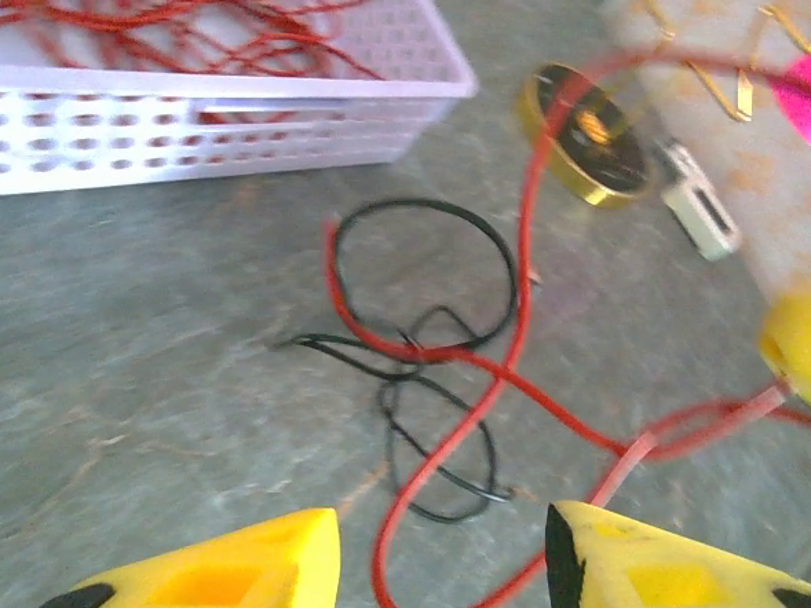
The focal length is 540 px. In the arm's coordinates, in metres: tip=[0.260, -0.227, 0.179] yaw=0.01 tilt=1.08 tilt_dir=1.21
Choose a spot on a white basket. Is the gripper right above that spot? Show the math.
White basket: at (77, 127)
Going straight down, the gripper lands at: (213, 589)
Offset right in the picture ≈ -0.093 m
Offset up in the picture ≈ 0.158 m
Picture right, in the arm's axes = (cos(yaw), sin(yaw)) = (cos(0.01), sin(0.01)) = (1.000, 0.010)
Picture up, in the arm's axes = (-sin(yaw), cos(yaw)) = (-0.010, 1.000)
Move = offset right * picture right + offset up * picture up = -0.093 * (1.000, 0.010) + 0.158 * (-0.010, 1.000) = (-0.095, 0.157) m
Target = tip + move = (0.260, -0.227) + (-0.095, 0.157) = (0.165, -0.070) m
Distance to move = sqrt((-0.095)^2 + 0.157^2) = 0.184 m
Lined up (within 0.02 m)? 0.184 >= 0.02, so no
